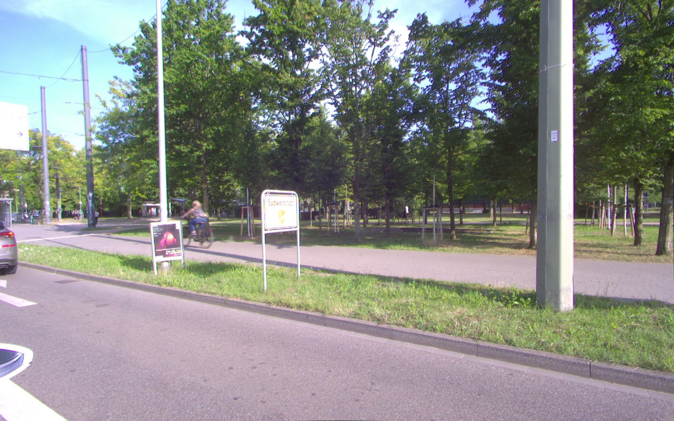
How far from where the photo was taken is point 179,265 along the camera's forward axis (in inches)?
337

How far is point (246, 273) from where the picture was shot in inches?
292

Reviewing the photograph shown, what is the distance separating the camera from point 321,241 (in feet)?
45.3

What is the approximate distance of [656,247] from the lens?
35.4 ft

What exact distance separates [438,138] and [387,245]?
3.76 m

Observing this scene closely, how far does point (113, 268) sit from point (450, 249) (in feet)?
30.7

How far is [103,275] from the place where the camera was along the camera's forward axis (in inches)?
325

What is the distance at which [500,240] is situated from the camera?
13.4 meters

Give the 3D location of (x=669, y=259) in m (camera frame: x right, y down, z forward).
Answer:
(7.86, 0.96, 8.16)

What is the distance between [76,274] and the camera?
350 inches

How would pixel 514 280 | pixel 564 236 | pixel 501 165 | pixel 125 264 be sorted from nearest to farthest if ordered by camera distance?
pixel 564 236 < pixel 514 280 < pixel 125 264 < pixel 501 165

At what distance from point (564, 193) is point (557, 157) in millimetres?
467

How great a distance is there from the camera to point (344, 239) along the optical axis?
14732mm

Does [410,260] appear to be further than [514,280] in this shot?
Yes

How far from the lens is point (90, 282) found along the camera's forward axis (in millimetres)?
8135

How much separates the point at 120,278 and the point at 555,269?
865cm

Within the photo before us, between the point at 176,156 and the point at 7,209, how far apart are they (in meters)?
26.5

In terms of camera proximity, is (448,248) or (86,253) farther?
(86,253)

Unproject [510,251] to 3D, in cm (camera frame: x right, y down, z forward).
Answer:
(495, 95, 985)

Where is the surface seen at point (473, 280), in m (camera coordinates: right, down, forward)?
(2.53, 1.15, 6.44)

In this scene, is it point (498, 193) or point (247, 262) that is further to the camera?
point (498, 193)

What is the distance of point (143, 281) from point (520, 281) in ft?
25.2

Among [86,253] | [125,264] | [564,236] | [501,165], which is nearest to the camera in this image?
[564,236]
